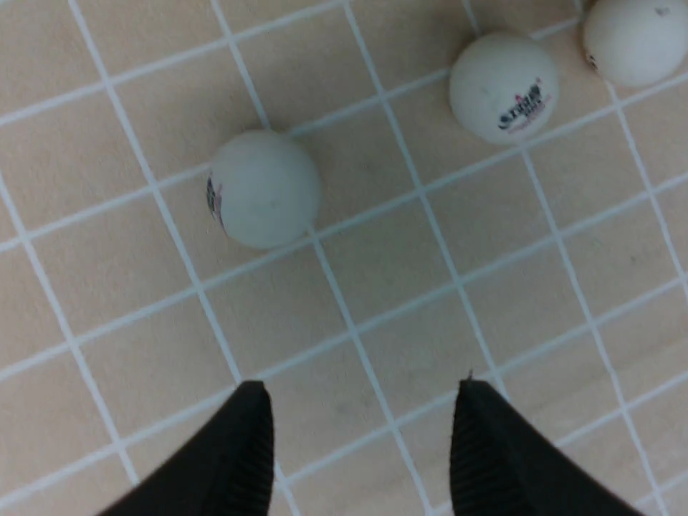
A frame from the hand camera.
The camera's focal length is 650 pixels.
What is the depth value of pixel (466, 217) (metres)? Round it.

approx. 0.27m

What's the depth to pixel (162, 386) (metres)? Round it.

approx. 0.24m

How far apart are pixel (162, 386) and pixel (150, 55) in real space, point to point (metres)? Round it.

approx. 0.12m

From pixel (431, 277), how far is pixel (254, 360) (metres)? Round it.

approx. 0.08m

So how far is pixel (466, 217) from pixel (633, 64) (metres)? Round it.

approx. 0.09m

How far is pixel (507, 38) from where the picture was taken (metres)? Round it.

approx. 0.24m

